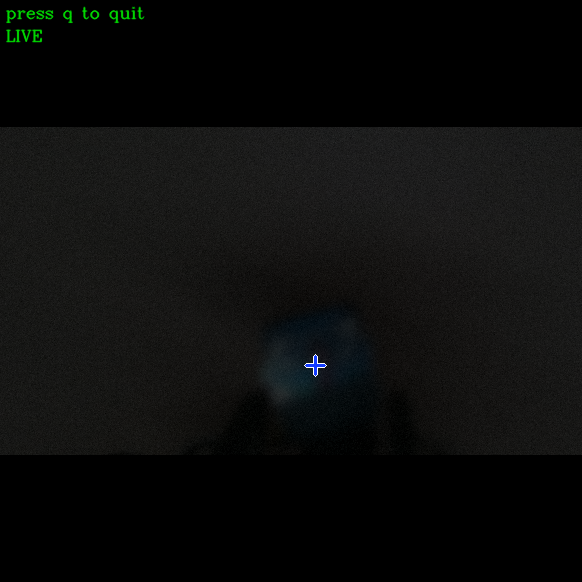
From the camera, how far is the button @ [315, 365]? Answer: 5 inches from the camera.
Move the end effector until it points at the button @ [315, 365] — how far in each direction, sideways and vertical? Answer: 0 inches to the left and 1 inch up, then it's aligned.
